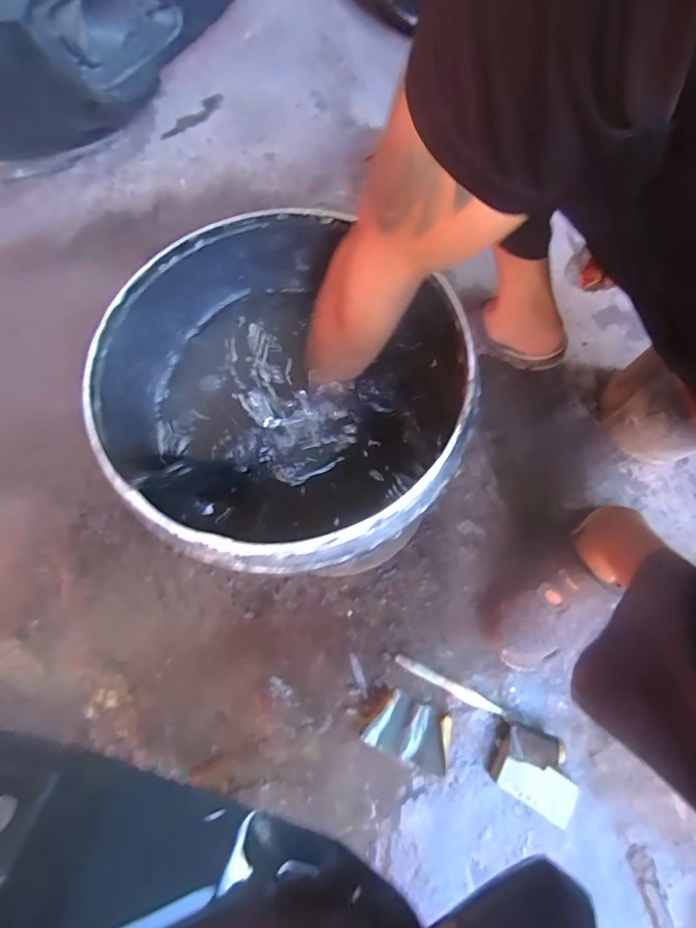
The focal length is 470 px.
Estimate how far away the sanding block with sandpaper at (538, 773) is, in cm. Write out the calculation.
Opposite edges: (493, 739), (578, 797)
True size ≈ 12.6 cm
Apparent size = √((578 - 493)² + (797 - 739)²) = 103 px
Depth = focal length × true size / apparent size = 470 × 12.6 / 103 = 57.5 cm
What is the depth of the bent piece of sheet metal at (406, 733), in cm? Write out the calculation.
Opposite edges: (362, 710), (447, 749)
True size ≈ 11.7 cm
Apparent size = √((447 - 362)² + (749 - 710)²) = 94 px
Depth = focal length × true size / apparent size = 470 × 11.7 / 94 = 58.5 cm
